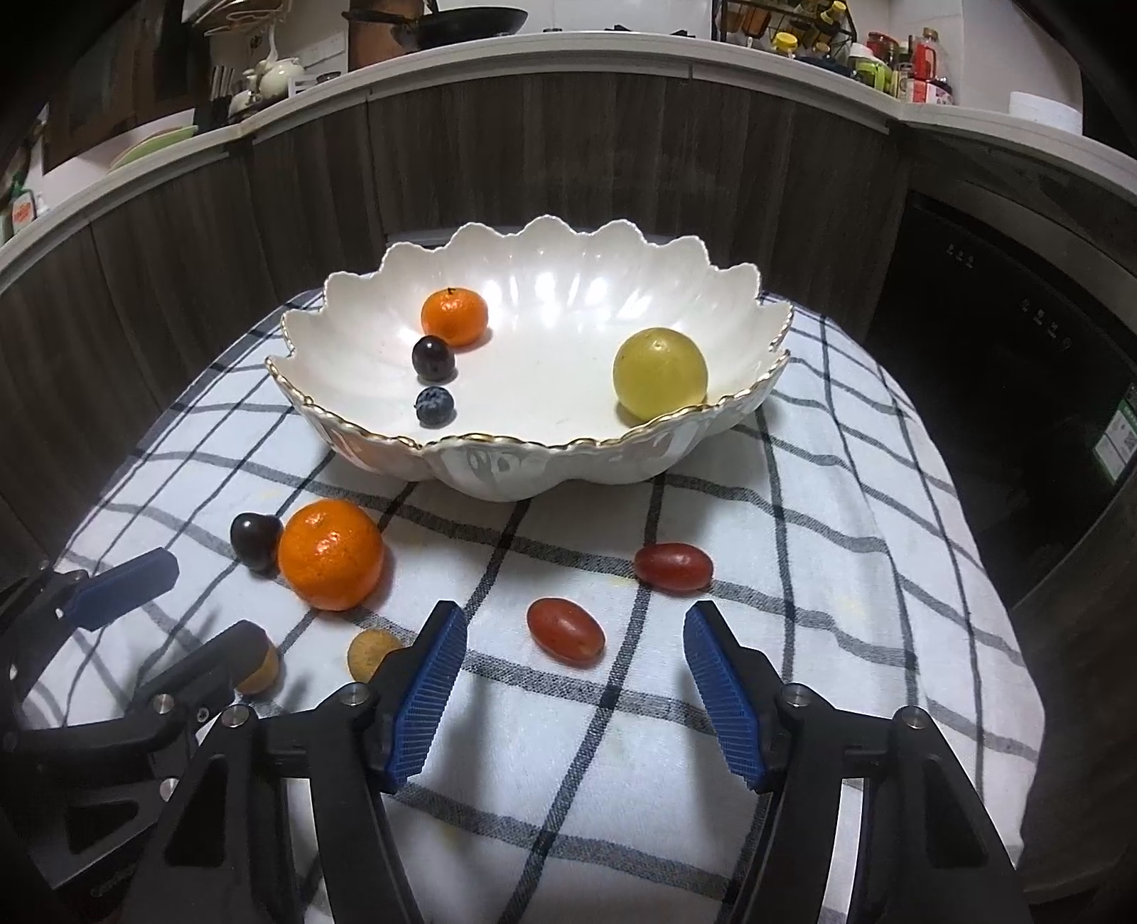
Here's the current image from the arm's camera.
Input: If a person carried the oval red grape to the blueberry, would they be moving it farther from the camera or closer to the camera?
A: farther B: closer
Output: A
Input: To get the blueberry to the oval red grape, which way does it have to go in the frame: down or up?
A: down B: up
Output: A
